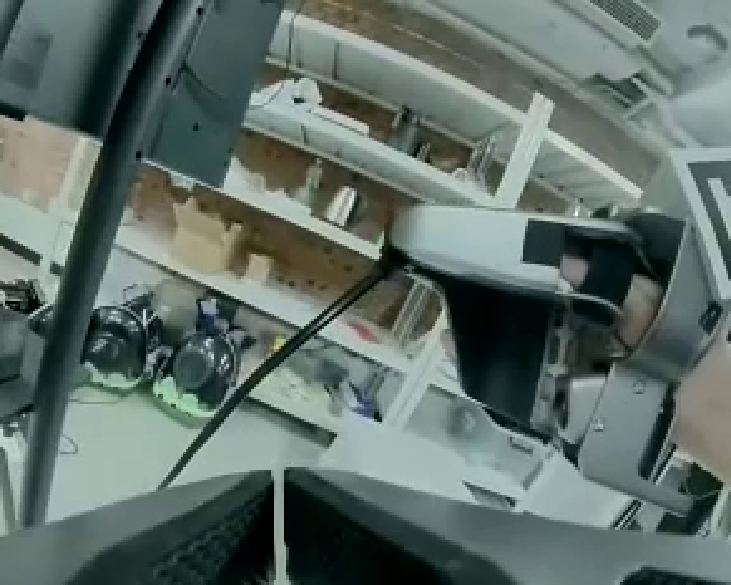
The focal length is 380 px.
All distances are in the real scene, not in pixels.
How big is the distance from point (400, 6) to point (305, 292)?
1.972m

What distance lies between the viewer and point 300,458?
170.9cm

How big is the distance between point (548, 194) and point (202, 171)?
241.4 centimetres

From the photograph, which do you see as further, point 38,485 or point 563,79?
point 563,79

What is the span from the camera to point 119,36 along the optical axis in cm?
33.8

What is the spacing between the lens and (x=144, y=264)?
2.131m

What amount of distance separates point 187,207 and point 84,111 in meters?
1.357

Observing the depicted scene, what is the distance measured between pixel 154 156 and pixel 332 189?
182.1cm

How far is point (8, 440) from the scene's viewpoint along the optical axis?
814 mm

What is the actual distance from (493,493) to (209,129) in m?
2.404

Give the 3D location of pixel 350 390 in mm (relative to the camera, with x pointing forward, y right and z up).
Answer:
(2123, -75, -551)

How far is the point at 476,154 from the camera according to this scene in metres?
2.314

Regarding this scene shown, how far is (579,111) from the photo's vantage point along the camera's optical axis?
244.8 cm

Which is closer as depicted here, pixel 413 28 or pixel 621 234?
pixel 621 234

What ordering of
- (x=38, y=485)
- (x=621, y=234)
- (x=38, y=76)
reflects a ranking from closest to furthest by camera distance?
1. (x=621, y=234)
2. (x=38, y=76)
3. (x=38, y=485)

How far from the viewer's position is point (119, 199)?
369 mm

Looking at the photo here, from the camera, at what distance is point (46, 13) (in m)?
0.236

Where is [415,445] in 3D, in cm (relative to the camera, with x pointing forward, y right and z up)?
(170.9, 24.5, -69.7)

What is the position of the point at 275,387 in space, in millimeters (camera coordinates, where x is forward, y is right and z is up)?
(1841, -442, -484)

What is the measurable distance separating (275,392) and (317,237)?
0.998 metres

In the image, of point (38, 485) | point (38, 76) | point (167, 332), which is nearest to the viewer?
point (38, 76)

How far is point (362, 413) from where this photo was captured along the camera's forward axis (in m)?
2.002

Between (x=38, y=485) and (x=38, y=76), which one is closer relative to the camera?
(x=38, y=76)
